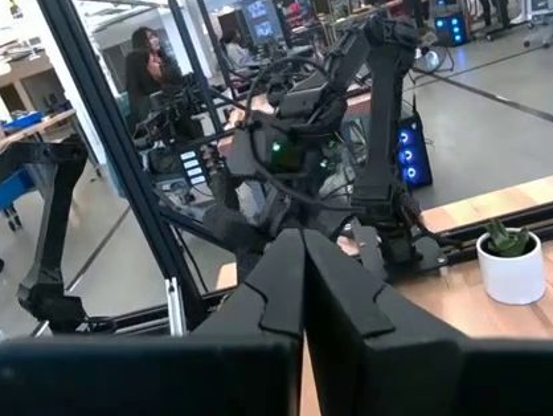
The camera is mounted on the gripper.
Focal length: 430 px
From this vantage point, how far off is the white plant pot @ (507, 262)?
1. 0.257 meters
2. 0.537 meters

2

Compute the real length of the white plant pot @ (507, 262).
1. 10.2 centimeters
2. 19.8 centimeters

1

